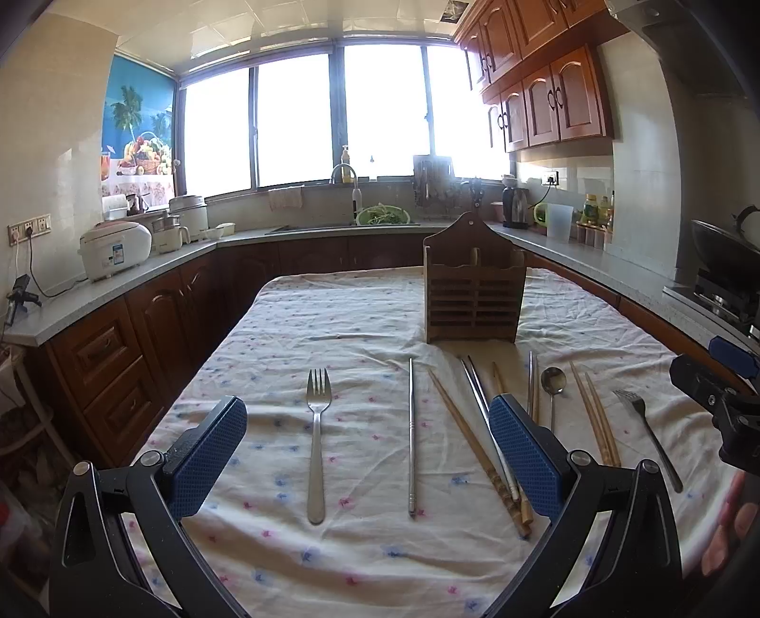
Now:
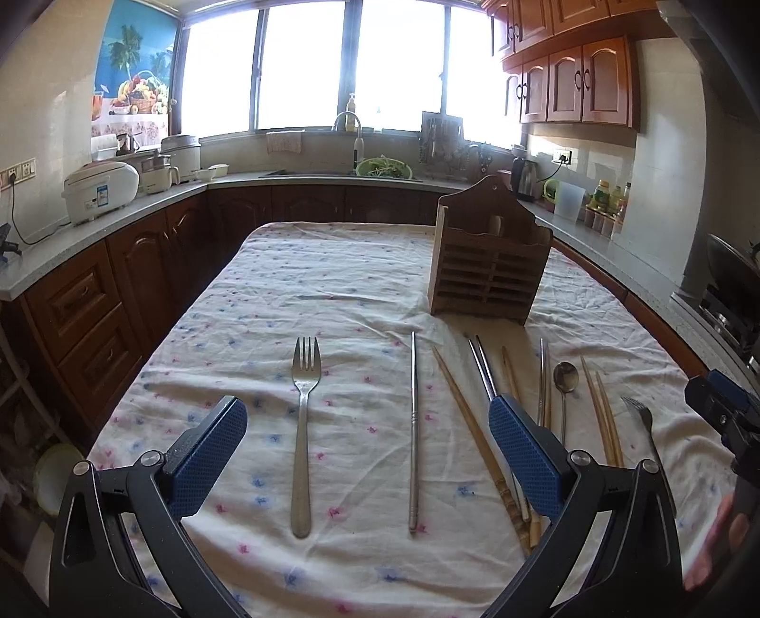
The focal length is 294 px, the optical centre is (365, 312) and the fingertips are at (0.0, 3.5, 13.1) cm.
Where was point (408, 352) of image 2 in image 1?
[406, 375]
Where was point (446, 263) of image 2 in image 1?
[434, 296]
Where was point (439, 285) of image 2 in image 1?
[430, 316]
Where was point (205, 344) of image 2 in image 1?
[230, 381]
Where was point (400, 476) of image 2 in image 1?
[400, 471]
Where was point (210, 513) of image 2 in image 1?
[238, 508]
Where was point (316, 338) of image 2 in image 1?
[325, 369]
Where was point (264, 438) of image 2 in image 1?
[284, 449]
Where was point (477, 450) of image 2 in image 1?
[469, 447]
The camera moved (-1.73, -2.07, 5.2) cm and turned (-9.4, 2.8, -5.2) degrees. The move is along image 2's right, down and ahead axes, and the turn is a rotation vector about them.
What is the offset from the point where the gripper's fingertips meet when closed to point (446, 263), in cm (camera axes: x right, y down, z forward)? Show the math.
In image 1: (434, 296)
Lens distortion: too large to triangulate
Depth by eye ≈ 34.3 cm
Right of the camera ≈ 9.7 cm
Down from the camera ≈ -5.9 cm
Offset = (right, down, depth) − fingertips = (9.7, -5.9, 34.3) − (0.0, 3.5, 13.1) = (9.7, -9.4, 21.2) cm
If I closed now, would that point be between the fingertips? no
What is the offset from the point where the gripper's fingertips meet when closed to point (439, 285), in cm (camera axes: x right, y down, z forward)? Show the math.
In image 1: (430, 316)
Lens distortion: small
Without the rotation = (430, 316) rotated by (9.4, -2.8, 5.2) degrees = (417, 273)
Parallax in x = 417 − 439 = -22 px
Pixels from centre = 417 − 365 = 52 px
Depth = (focal length × move right − pixels from centre × move ahead) ÷ parallax = (294 × (-1.73) − 52 × 5.2) ÷ (-22) = (-508.62 − 270.4) ÷ (-22) = -779.02 ÷ (-22) = 35.4 cm
Right of the camera = (x − centre x) × depth ÷ focal length = (439 − 365) × 35.4 ÷ 294 = 8.9 cm
Down from the camera = (y − centre y) × depth ÷ focal length = (285 − 312) × 35.4 ÷ 294 = -3.3 cm
Offset = (right, down, depth) − fingertips = (8.9, -3.3, 35.4) − (0.0, 3.5, 13.1) = (8.9, -6.8, 22.3) cm
If I closed now, would that point be between the fingertips? no
